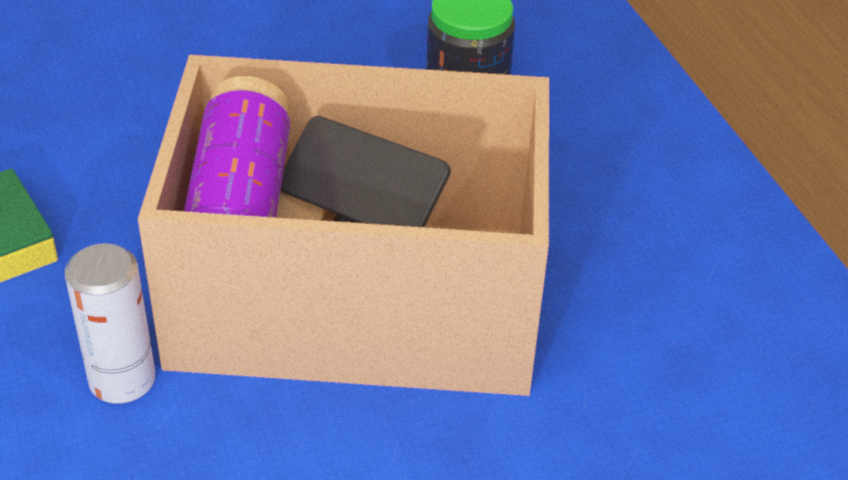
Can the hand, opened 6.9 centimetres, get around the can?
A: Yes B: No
A
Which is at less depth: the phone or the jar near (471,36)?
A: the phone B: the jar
A
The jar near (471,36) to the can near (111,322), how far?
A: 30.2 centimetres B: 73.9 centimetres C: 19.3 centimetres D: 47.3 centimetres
D
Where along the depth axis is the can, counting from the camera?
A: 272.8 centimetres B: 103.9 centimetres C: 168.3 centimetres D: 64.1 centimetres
B
